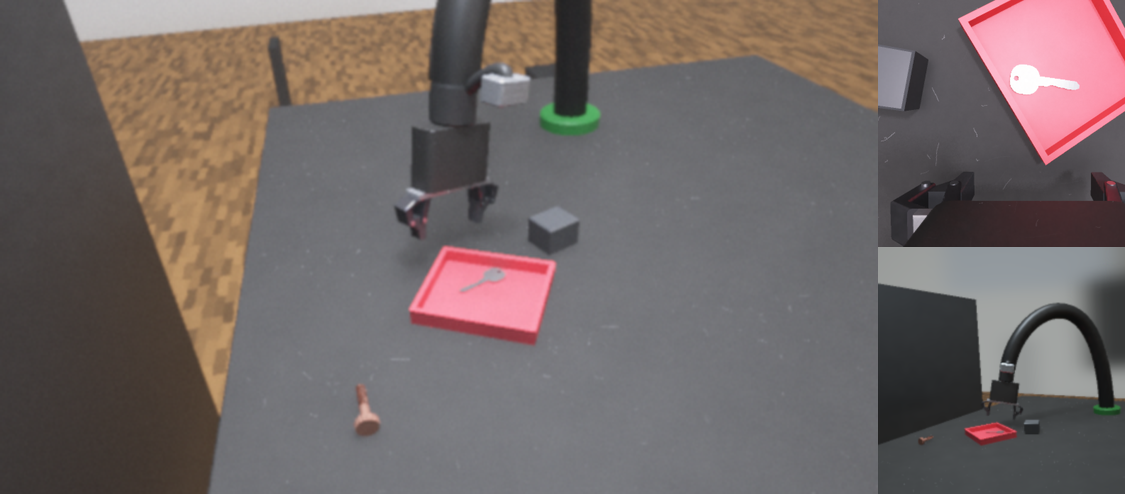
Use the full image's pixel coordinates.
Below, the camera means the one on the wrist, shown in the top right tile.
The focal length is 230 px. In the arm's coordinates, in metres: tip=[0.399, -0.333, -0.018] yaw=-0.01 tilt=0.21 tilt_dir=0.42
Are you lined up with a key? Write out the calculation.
Key: at (1034, 80)
Going straight down, the gripper lands at: (1024, 169)
Error right in the picture ≈ 0.005 m
Error up in the picture ≈ 0.067 m
Picture right, in the arm's axes = (cos(yaw), sin(yaw)) = (cos(-0.01), sin(-0.01)) = (1.000, -0.010)
Picture up, in the arm's axes = (-sin(yaw), cos(yaw)) = (0.010, 1.000)
Move = error right · picture right + error up · picture up = 0.005 · (1.000, -0.010) + 0.067 · (0.010, 1.000) = (0.006, 0.067) m
New position = tip + move = (0.399, -0.333) + (0.006, 0.067) = (0.405, -0.266) m
Distance to move = √(0.006² + 0.067²) = 0.067 m
Lined up (within 0.02 m)? 0.067 ≥ 0.02, so no
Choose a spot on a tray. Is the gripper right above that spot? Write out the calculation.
Tray: at (1064, 47)
Going straight down, the gripper lands at: (1024, 169)
Error right in the picture ≈ 0.031 m
Error up in the picture ≈ 0.094 m
Picture right, in the arm's axes = (cos(yaw), sin(yaw)) = (cos(-0.01), sin(-0.01)) = (1.000, -0.010)
Picture up, in the arm's axes = (-sin(yaw), cos(yaw)) = (0.010, 1.000)
Move = error right · picture right + error up · picture up = 0.031 · (1.000, -0.010) + 0.094 · (0.010, 1.000) = (0.032, 0.094) m
New position = tip + move = (0.399, -0.333) + (0.032, 0.094) = (0.431, -0.239) m
Distance to move = √(0.032² + 0.094²) = 0.099 m
Lined up (within 0.02 m)? 0.099 ≥ 0.02, so no
